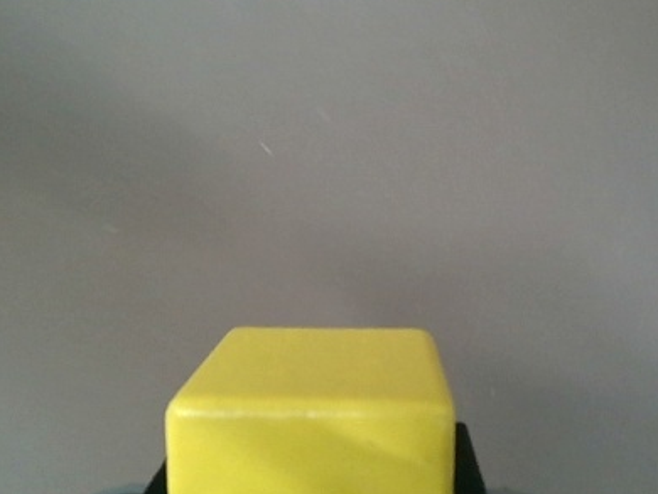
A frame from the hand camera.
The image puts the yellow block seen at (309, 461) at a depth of 11.9 centimeters.
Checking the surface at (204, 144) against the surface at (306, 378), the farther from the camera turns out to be the surface at (204, 144).
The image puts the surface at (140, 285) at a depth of 35.9 centimeters.
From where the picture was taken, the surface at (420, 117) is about 32.1 centimeters away.
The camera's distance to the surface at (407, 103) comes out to 32.0 centimeters.
